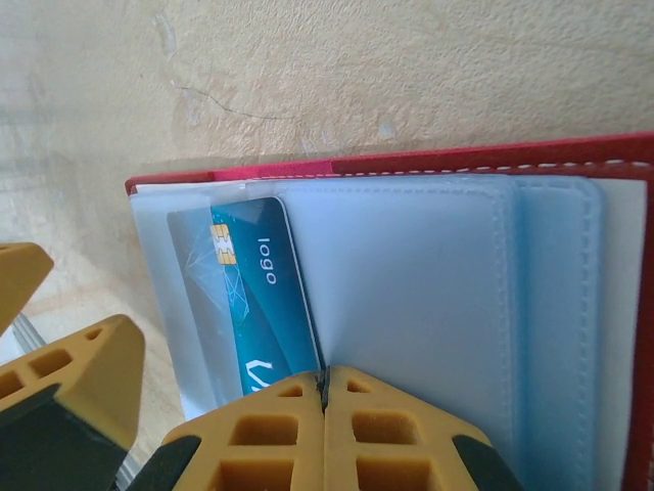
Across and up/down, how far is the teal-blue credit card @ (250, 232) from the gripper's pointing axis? 1.9 cm left; 3.1 cm up
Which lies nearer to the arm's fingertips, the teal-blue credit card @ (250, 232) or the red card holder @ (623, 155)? The teal-blue credit card
